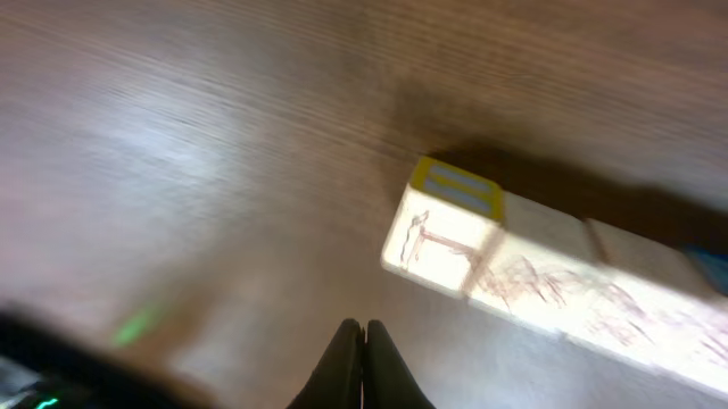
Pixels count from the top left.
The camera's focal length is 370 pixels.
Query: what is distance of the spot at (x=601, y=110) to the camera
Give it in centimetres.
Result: About 11.3 cm
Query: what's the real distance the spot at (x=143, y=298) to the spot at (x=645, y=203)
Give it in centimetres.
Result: About 26.1 cm
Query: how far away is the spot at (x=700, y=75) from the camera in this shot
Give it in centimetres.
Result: About 10.2 cm
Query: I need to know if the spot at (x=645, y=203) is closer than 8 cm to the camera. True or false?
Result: False
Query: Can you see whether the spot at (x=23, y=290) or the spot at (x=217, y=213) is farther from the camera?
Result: The spot at (x=23, y=290)
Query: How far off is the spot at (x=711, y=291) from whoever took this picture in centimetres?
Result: About 10.3 cm
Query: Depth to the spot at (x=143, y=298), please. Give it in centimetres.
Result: About 23.0 cm
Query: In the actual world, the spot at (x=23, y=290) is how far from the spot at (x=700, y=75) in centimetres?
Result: About 39.6 cm
